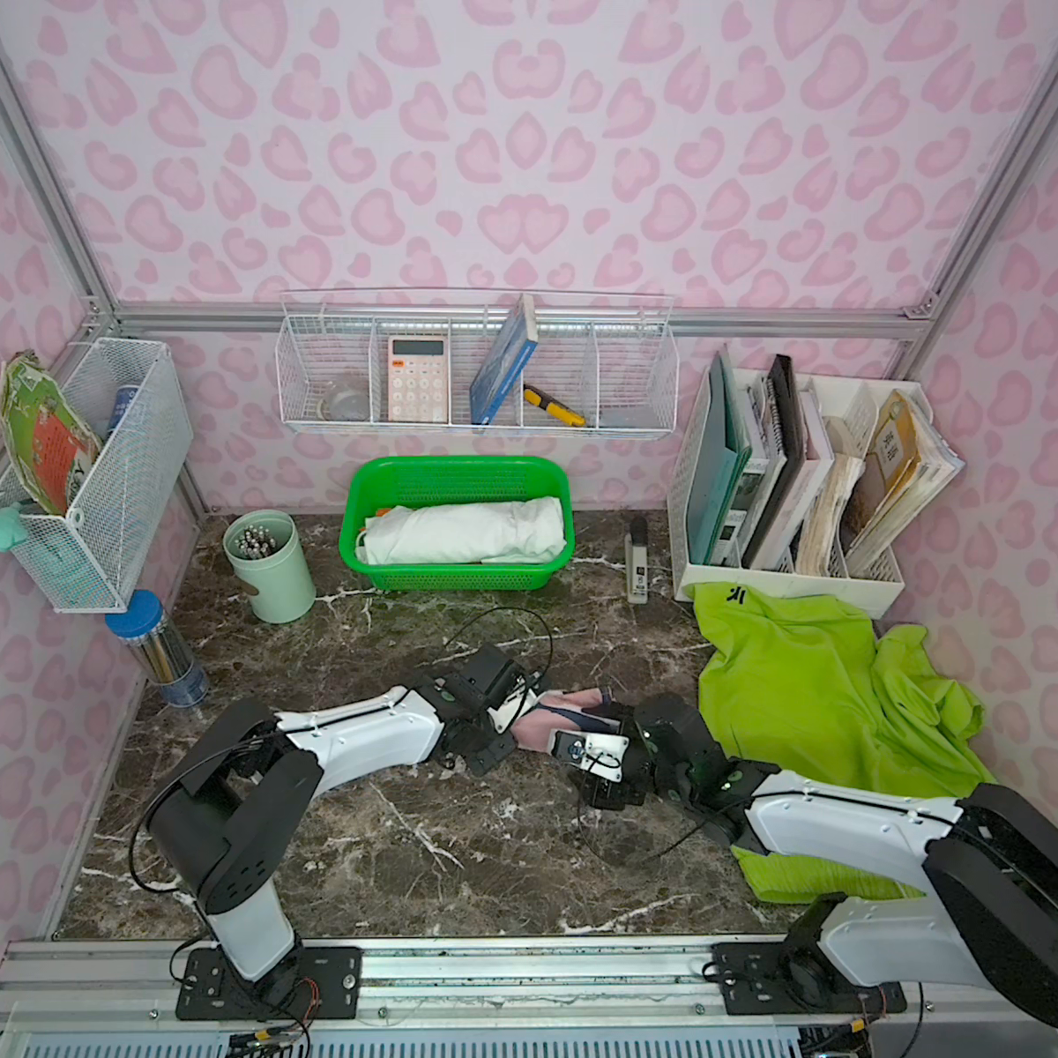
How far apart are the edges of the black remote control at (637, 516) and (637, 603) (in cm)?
16.4
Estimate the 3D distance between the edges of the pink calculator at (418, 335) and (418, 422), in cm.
12.6
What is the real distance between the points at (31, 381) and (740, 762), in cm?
87.5
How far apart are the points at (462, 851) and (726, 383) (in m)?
0.747
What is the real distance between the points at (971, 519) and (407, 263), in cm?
87.2
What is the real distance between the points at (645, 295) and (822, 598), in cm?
53.0
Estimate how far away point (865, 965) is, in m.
0.603
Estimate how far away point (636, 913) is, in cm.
79.6
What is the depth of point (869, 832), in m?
0.514
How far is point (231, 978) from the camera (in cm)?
61.6
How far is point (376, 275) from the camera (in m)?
0.943
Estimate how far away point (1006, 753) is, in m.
0.872
